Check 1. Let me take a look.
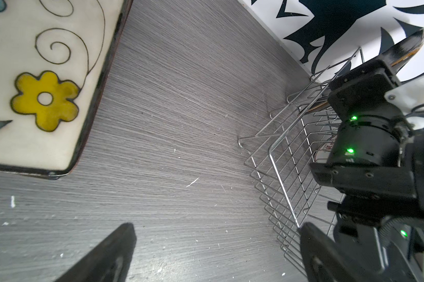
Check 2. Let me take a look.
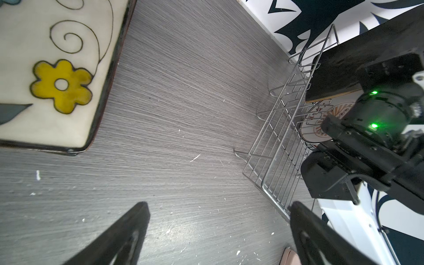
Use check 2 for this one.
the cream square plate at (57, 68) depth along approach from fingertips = 100 mm
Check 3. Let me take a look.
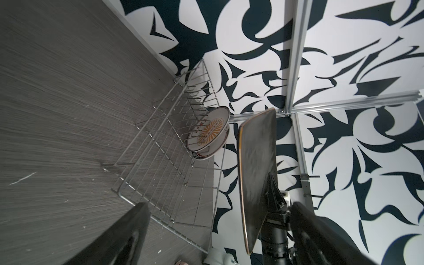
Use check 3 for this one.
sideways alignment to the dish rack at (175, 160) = Left by 136 mm
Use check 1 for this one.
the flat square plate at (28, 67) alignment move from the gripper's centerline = Left by 164 mm / up by 69 mm
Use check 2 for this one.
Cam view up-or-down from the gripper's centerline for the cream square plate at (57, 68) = Up
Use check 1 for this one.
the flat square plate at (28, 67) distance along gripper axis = 103 mm
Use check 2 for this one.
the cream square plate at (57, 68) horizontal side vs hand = Left
